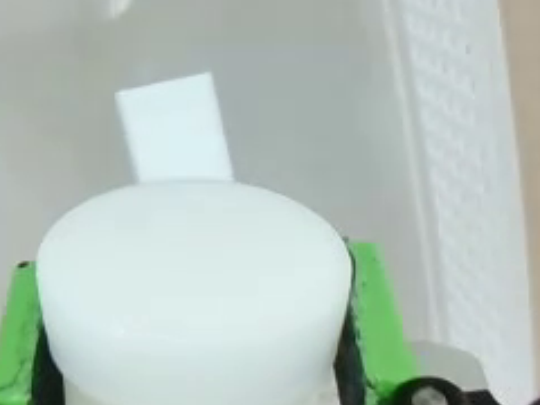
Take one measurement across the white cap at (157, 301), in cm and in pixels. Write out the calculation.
Real size ≈ 5.2 cm
Edges: (41, 301), (345, 301)
Apparent size = 345 - 41 = 304 px
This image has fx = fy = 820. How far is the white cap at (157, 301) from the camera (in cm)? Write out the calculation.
Depth = focal length * real size / apparent size = 820 * 5.2 / 304 = 14.0 cm
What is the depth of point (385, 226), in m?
0.323
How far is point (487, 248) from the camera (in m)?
0.259
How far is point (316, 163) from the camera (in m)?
0.314
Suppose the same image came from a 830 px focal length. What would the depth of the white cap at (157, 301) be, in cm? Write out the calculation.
Depth = focal length * real size / apparent size = 830 * 5.2 / 304 = 14.2 cm
